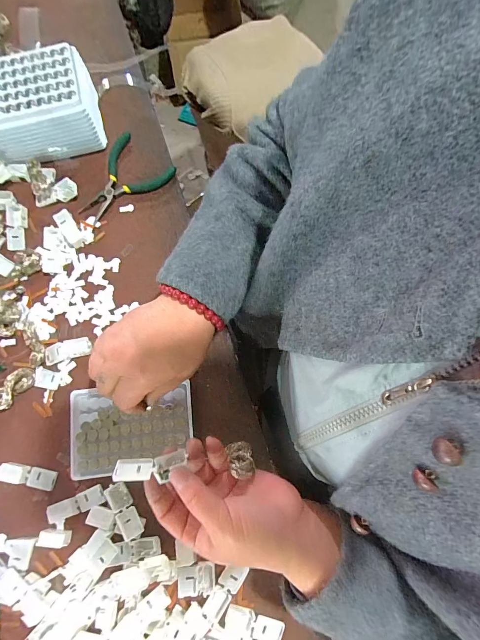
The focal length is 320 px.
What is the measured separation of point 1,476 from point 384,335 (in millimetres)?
393

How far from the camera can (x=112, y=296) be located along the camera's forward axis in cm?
40.1

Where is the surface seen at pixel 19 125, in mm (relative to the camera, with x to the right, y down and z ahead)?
(-251, -216, 424)

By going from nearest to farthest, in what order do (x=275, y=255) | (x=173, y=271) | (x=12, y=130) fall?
1. (x=275, y=255)
2. (x=173, y=271)
3. (x=12, y=130)

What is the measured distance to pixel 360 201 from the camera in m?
0.196

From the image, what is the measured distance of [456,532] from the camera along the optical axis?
0.152 meters

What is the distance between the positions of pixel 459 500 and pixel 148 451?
0.279 m

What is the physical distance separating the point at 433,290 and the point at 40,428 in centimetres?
39.4

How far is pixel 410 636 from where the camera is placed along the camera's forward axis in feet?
0.603

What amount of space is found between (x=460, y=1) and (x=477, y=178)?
7.4 cm

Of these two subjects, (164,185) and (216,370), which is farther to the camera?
(164,185)

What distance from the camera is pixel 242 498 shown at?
0.741ft

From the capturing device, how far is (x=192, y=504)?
0.220m

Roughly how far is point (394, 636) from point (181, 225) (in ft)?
1.459

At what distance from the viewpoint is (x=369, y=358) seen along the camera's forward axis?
0.176 m

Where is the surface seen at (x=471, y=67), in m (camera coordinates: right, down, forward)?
(0.094, -0.099, 0.139)

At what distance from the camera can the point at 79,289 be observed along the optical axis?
40.8 centimetres

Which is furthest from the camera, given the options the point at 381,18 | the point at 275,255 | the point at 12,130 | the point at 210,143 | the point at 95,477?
the point at 210,143

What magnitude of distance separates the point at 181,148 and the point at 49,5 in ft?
3.094

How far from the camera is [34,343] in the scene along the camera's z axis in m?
0.372

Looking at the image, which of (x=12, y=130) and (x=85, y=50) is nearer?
(x=12, y=130)

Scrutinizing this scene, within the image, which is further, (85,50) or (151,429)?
(85,50)

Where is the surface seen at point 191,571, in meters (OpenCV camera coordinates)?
(-0.048, 0.250, 0.288)
